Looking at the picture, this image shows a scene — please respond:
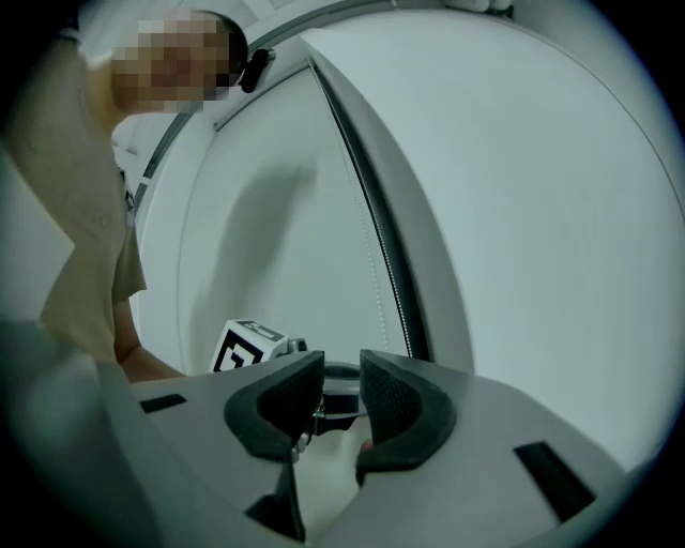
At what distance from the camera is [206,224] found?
0.436 metres

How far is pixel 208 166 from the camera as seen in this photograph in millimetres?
601

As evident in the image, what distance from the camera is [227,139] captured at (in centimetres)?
61.6

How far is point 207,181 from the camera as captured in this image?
53.9cm

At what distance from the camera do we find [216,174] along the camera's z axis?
20.20 inches

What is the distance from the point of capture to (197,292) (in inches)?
14.65

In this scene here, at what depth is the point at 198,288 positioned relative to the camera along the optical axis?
37.3cm

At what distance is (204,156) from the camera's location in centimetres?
67.9
